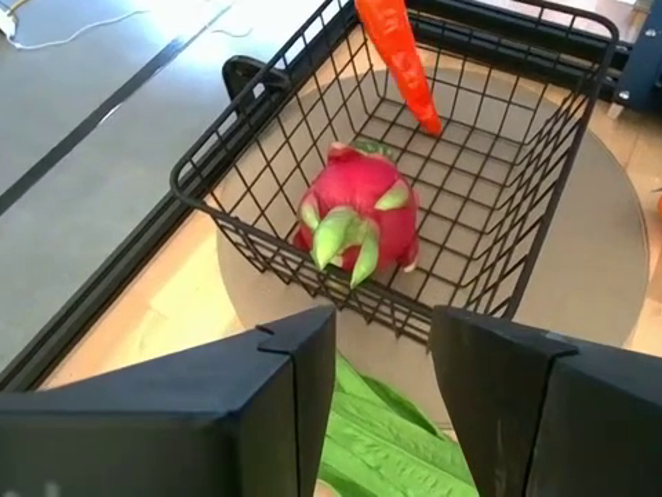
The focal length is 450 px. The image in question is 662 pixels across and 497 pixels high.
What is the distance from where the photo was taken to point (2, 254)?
1.436m

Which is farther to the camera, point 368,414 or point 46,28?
point 46,28

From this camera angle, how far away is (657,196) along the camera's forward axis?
39.5cm

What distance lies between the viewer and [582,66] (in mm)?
462

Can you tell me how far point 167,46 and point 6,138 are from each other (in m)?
0.730

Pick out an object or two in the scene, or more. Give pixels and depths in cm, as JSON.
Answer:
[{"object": "carrot", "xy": [399, 58], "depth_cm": 39.8}]

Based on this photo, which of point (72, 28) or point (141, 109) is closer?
point (141, 109)

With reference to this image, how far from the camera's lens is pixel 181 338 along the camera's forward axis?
368 millimetres

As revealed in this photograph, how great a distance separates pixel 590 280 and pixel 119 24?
2309 millimetres

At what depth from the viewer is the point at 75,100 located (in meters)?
1.796

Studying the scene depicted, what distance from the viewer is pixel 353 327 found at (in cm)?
36.0

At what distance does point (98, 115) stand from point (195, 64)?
1.419ft

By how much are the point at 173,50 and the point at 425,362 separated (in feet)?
6.492

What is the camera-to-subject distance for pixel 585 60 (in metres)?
0.481

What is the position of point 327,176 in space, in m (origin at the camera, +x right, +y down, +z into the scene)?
(-0.002, -0.052, 0.320)

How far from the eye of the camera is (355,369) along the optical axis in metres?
0.314

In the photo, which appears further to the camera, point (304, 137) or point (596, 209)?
point (304, 137)

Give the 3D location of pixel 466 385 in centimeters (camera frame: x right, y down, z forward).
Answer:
(2.7, 2.7, 8.7)
